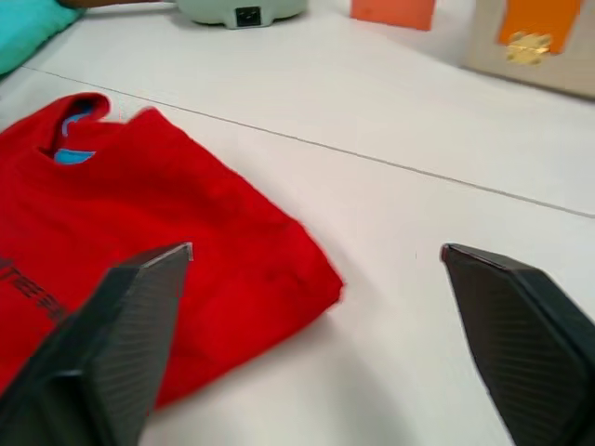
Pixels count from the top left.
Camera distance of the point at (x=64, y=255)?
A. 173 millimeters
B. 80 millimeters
A.
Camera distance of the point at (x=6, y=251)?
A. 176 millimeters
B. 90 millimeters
A.
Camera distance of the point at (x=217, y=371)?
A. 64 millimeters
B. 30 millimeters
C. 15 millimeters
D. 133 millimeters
D.
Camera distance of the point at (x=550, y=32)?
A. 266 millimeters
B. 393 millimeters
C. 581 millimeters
A.
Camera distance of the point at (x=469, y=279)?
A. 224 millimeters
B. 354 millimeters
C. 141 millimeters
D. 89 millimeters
D.
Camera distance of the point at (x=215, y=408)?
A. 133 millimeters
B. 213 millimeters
A.
